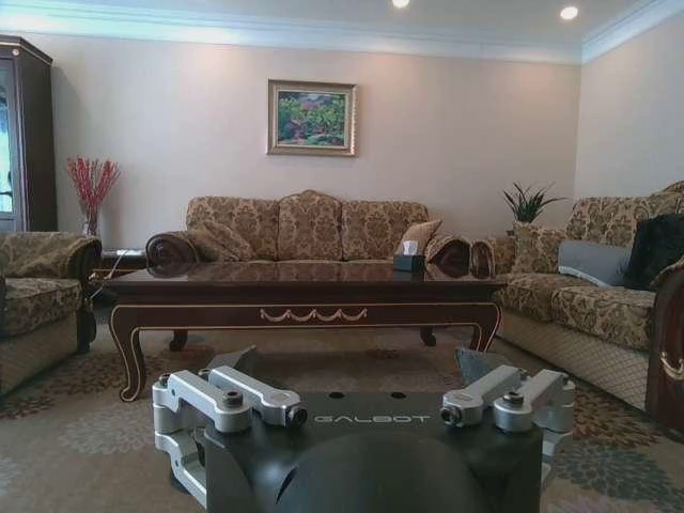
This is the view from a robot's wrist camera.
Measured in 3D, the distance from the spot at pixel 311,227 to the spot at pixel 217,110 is 1.33m.
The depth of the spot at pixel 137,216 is 3.64m.
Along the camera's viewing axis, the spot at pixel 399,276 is 1.95m out.
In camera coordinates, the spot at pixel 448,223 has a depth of 3.93m.
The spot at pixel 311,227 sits 3.50m from the camera.
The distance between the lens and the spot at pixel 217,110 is 3.64m.
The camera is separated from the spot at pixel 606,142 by 3.69m.
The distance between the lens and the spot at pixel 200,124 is 3.63m.
